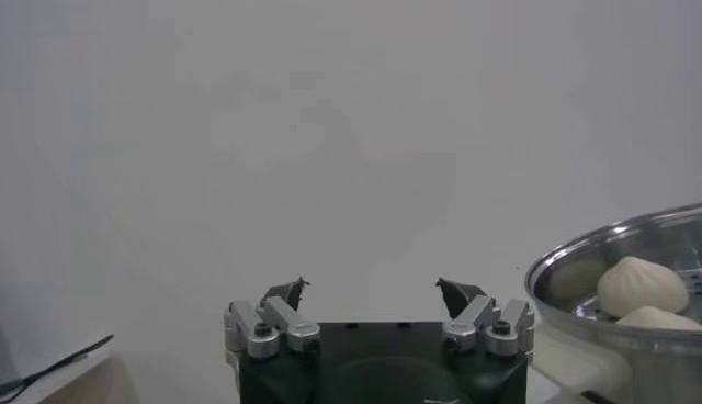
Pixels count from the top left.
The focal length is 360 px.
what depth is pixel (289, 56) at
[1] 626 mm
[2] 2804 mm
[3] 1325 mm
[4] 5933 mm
1

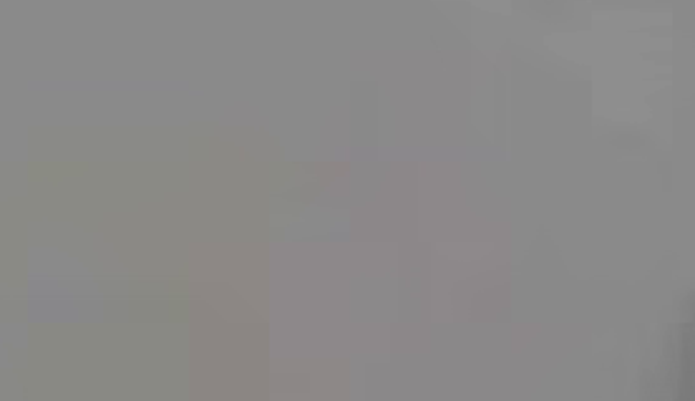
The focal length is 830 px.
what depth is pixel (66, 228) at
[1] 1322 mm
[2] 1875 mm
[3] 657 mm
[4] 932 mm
3

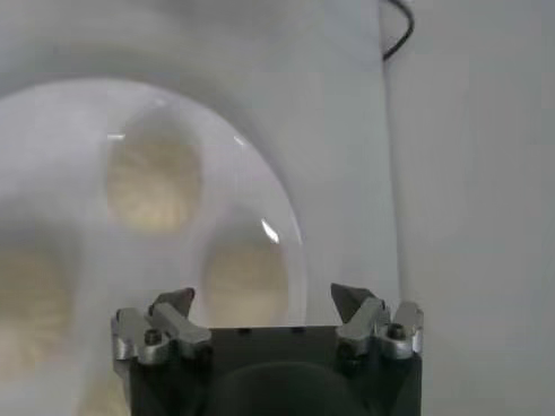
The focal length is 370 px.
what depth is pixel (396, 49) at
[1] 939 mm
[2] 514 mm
2

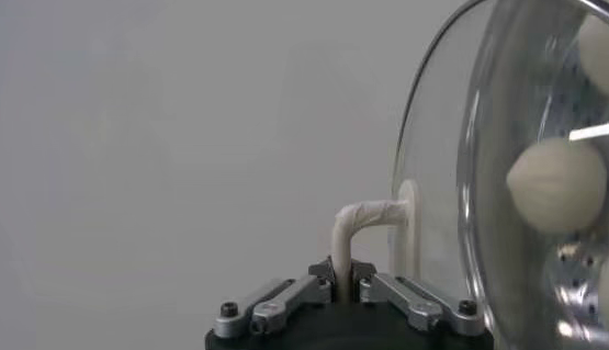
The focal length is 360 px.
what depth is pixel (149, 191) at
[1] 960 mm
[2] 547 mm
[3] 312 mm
2

